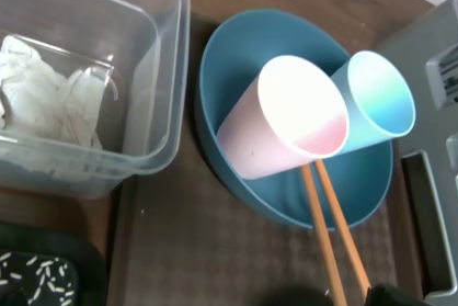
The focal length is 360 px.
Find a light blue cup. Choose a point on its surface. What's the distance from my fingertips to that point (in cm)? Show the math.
Where the fingertips would meet: pixel (192, 303), depth ≈ 9.5 cm
Light blue cup: pixel (369, 81), depth ≈ 31.1 cm
Forward = object depth - fingertip depth = 31.1 - 9.5 = 21.6 cm
Right of the fingertips ≈ 15.4 cm
Down from the fingertips ≈ -11.7 cm
Total distance = √(forward² + right² + down²) = √(21.6² + 15.4² + (-11.7)²) = 29.0 cm
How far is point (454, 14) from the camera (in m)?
0.381
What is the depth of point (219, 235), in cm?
28.1
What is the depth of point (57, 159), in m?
0.163
